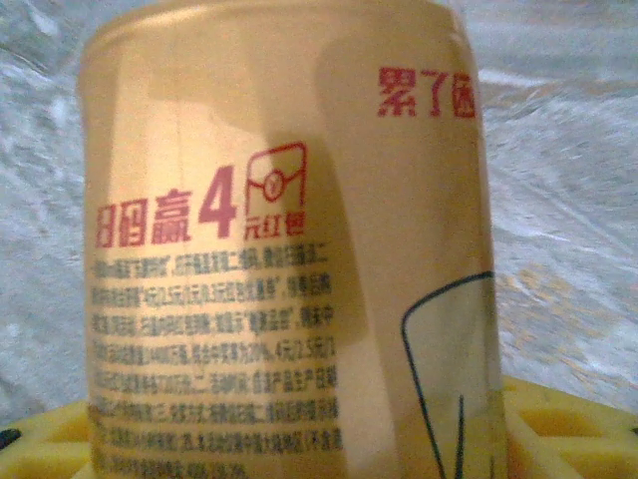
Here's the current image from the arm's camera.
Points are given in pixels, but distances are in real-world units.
1. How far from the spot at x=334, y=167 is the spot at x=513, y=143?
18.5 centimeters
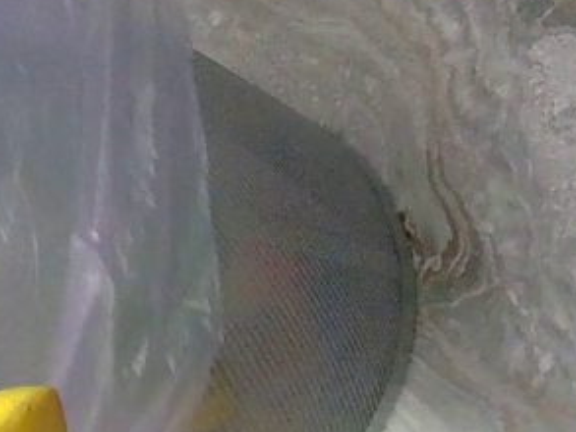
2. How far from the spot at x=537, y=181 is the spot at x=462, y=75?
6.7 centimeters
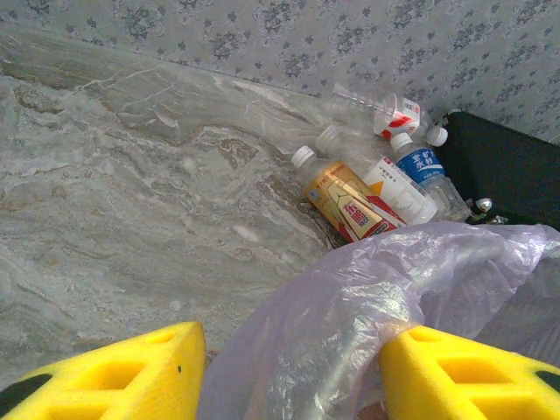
3. How far from the spot at x=237, y=230 is the spot at x=433, y=204?
25.8 centimeters
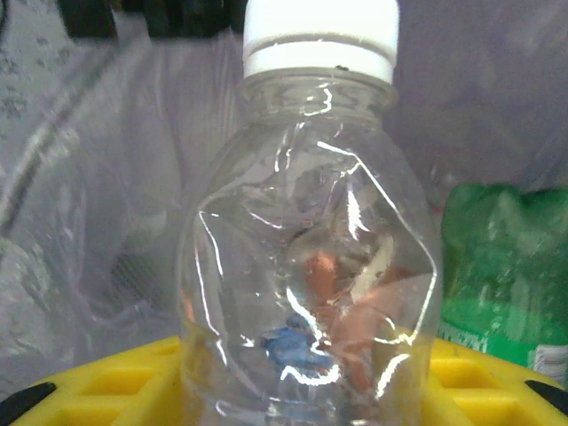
4. How far from the spot at x=4, y=232 is the spot at x=305, y=301?
12.9 centimeters
